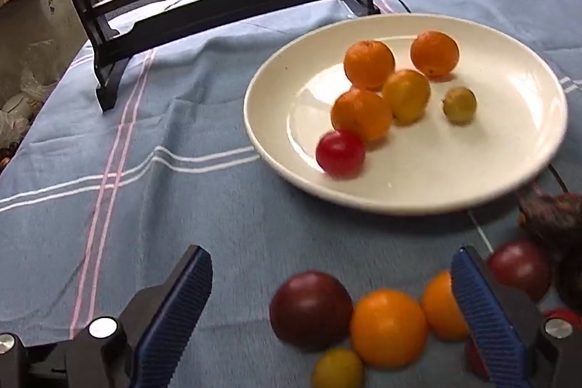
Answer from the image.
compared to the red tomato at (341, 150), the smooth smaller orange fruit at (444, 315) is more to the right in this shot.
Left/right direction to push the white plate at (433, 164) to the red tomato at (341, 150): left.
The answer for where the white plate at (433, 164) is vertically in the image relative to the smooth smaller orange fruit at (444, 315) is up.
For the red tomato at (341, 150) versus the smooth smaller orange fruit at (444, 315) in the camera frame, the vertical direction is up.
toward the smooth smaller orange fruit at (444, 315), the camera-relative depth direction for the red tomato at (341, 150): closer
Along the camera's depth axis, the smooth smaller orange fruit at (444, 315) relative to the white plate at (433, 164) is closer.
